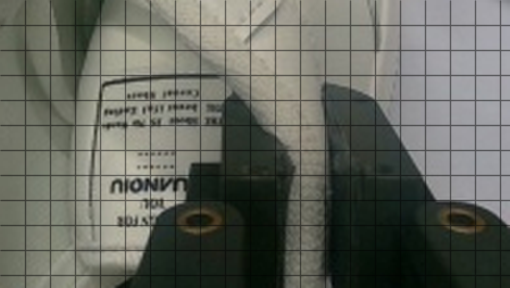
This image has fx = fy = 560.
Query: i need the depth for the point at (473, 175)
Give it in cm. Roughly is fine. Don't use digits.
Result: nineteen centimetres
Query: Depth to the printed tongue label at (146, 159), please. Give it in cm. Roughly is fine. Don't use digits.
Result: twelve centimetres
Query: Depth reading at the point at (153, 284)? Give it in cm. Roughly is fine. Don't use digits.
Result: six centimetres
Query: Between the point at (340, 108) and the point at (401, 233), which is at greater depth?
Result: the point at (340, 108)
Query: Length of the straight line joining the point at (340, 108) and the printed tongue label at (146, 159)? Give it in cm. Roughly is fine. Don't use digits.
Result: four centimetres
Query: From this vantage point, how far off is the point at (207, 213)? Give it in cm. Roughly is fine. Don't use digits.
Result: seven centimetres
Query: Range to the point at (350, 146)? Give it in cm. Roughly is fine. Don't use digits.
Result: eight centimetres
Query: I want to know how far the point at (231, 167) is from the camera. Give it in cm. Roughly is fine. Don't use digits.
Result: eight centimetres
